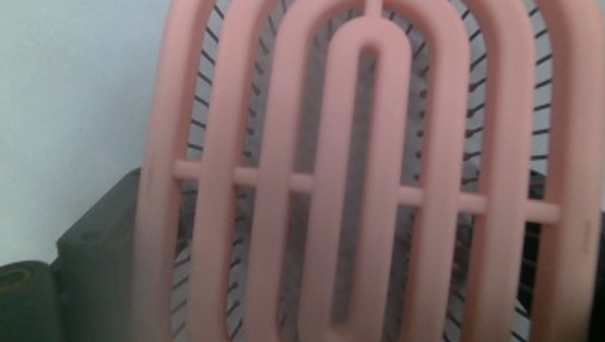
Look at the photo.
### distance from camera to the spot at <158, 322>? Roughly is fine. Tell me briefly.
It's about 6 cm away.

### If you measured straight from the spot at <346, 270> to the brush at <370, 165> with a ruler, what would you get? Roughly is fine. Tell me briefly.
My estimate is 2 cm.

### Please tell me the depth of the brush at <370, 165> as seen from the camera. Roughly is fine. Tell me briefly.
The camera is 7 cm from the brush at <370, 165>.

### What distance separates the spot at <228, 215> from the spot at <158, 322>? Roughly is fine. Tell me briefly.
Estimated: 2 cm.

### Work out how far the spot at <563, 52> is from the camera's viewpoint. Roughly is fine. Tell me briefly.
Close to 7 cm.

### Please tell me the depth of the spot at <419, 329> as seen from the camera. Roughly is fine. Tell me briefly.
The camera is 7 cm from the spot at <419, 329>.

